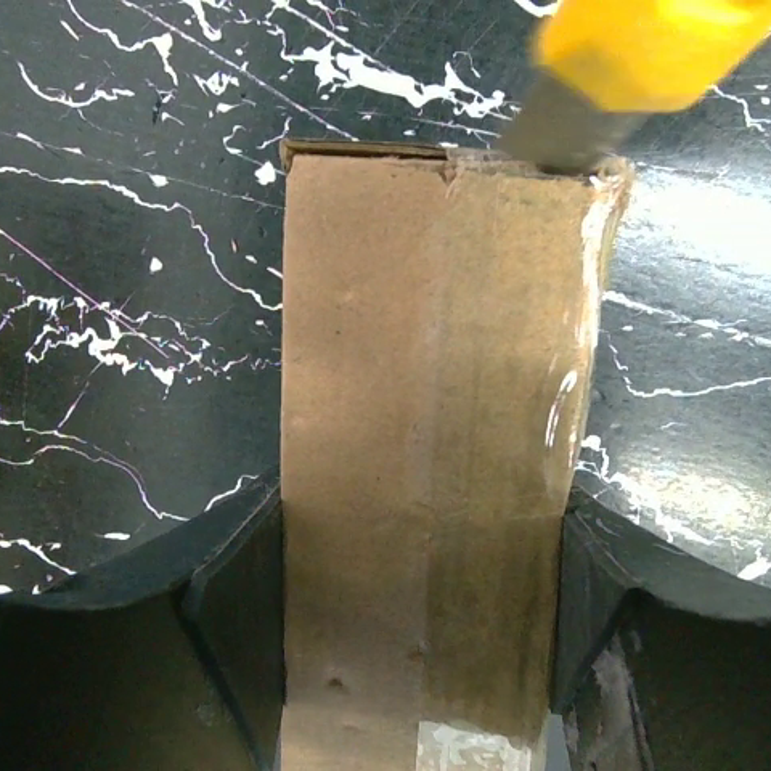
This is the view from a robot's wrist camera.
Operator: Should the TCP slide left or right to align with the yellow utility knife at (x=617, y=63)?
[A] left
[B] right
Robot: B
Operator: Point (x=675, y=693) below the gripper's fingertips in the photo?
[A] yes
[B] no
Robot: A
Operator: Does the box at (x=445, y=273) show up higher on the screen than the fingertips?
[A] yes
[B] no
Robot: A
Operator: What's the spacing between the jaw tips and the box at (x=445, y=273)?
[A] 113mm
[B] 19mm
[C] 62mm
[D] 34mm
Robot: C
